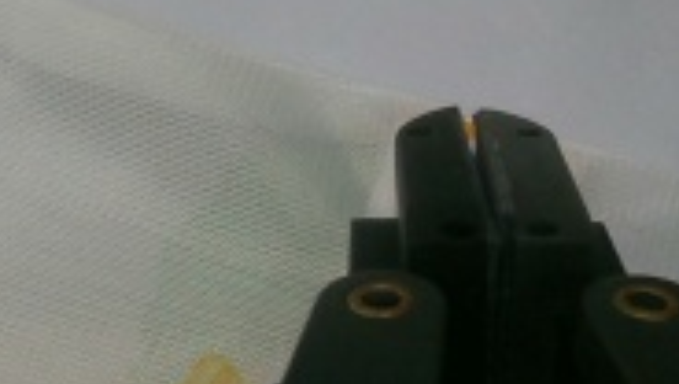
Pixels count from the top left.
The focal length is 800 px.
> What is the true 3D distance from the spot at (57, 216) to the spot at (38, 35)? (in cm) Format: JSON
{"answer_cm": 3.4}
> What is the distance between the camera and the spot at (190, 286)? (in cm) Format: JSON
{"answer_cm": 11.5}
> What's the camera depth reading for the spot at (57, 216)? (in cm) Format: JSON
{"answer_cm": 12.1}
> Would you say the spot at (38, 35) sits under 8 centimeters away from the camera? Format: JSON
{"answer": false}
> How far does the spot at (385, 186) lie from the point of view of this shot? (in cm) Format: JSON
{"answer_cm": 11.8}
